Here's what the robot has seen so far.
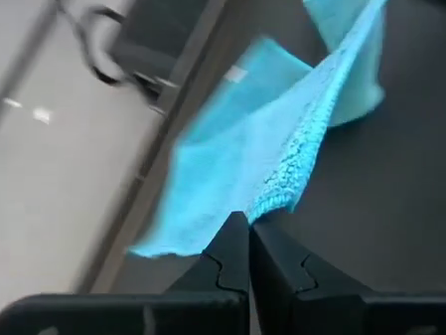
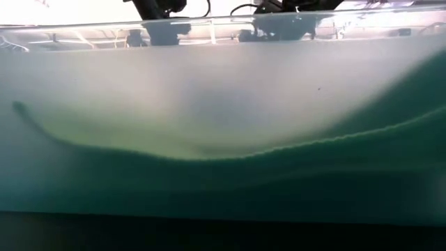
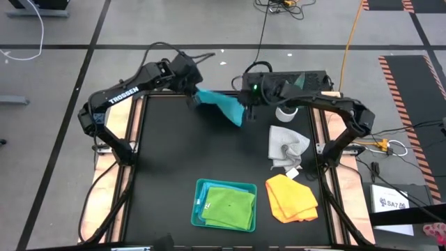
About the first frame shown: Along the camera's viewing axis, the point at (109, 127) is 1.45 meters out.
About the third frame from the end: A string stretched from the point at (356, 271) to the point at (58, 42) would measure 1.67 meters.
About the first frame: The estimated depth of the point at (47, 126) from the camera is 1.47 meters.
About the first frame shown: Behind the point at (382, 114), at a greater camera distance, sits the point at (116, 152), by 1.07 meters.
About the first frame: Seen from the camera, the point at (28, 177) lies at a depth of 1.43 meters.
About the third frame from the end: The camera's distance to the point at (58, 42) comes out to 1.52 meters.
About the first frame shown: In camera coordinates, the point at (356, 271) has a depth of 0.32 meters.
